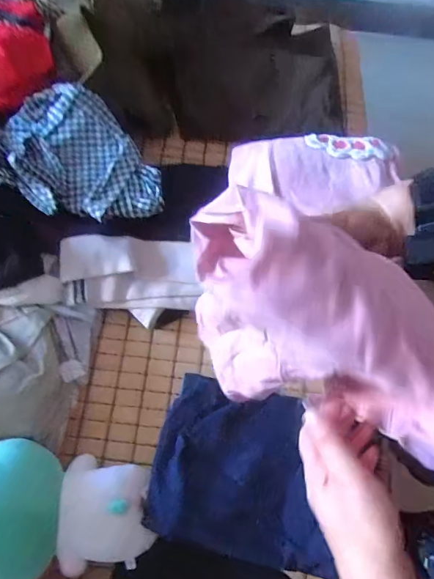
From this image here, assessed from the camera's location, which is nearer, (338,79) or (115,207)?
(115,207)

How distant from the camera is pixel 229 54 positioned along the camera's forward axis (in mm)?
775

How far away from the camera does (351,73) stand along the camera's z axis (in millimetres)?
815

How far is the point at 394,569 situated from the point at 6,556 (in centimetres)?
36.5

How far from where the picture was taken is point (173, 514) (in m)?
0.484

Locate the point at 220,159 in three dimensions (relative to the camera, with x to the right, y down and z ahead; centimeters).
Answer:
(0.6, -24.3, 77.3)

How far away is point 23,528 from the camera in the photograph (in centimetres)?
42.1

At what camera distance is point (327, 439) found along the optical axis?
1.016 feet

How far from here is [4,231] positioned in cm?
59.1

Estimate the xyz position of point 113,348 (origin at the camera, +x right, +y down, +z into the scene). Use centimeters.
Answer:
(-15.3, 8.7, 60.9)

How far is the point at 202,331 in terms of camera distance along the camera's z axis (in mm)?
432

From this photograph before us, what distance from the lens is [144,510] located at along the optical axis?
480mm

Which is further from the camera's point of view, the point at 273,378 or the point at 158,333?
the point at 158,333

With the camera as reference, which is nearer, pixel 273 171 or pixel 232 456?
pixel 232 456

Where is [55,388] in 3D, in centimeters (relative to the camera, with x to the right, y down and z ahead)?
(-20.6, 12.7, 52.4)

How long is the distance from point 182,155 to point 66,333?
0.394m

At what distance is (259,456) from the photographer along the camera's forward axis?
0.529 m

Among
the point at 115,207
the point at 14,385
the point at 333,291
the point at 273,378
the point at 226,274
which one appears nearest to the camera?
the point at 333,291

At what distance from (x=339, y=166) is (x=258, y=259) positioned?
0.493 m

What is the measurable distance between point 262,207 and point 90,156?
0.460m

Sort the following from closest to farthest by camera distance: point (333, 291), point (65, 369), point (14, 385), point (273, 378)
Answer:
point (333, 291) < point (273, 378) < point (14, 385) < point (65, 369)

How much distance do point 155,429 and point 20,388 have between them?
0.595 feet

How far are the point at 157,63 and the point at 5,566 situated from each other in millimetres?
772
